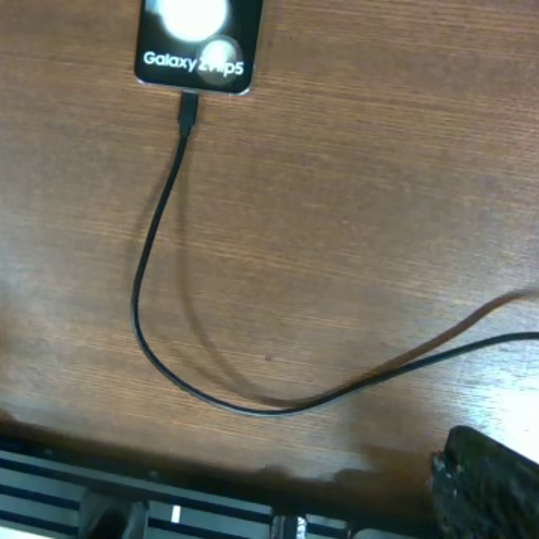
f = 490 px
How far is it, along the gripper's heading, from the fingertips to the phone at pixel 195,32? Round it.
0.24 m
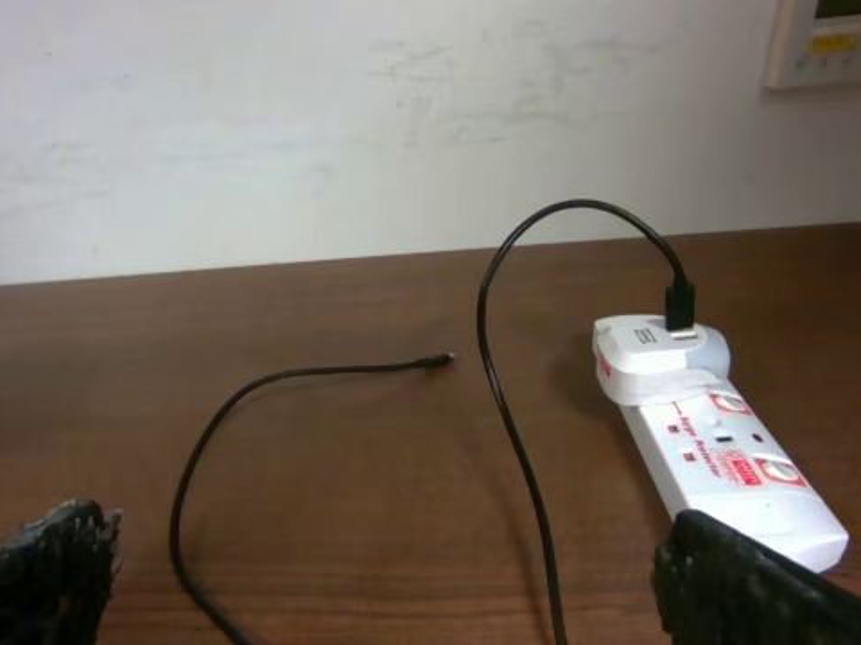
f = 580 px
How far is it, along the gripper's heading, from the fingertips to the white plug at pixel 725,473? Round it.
0.16 m
